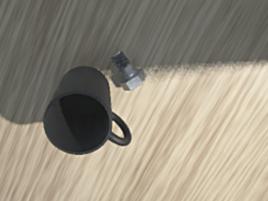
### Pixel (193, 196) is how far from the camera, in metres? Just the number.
0.476

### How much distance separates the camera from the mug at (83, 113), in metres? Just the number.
0.407

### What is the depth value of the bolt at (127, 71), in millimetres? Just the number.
371

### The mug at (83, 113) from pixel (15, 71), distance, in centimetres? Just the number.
10.8

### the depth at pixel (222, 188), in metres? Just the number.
0.476

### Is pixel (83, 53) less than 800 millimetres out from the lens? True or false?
true

